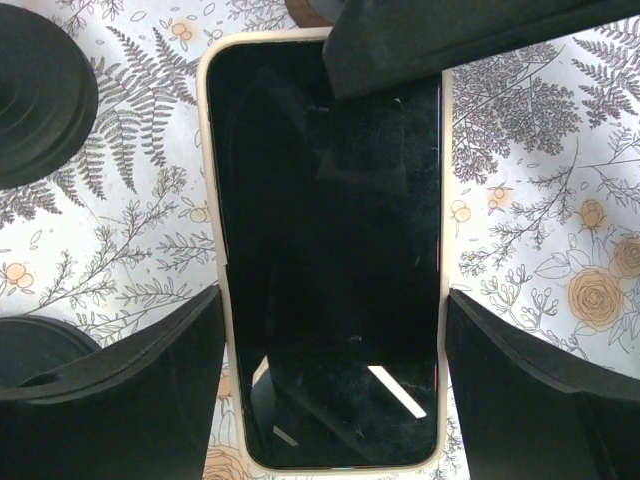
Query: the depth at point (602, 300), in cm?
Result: 27.1 centimeters.
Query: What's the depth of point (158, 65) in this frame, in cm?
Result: 27.9 centimeters.
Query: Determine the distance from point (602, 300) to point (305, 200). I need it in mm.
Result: 240 millimeters.
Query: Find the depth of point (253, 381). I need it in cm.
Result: 14.8 centimeters.
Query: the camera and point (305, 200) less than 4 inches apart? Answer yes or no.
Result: No.
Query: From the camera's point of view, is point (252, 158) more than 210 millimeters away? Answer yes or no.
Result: No.
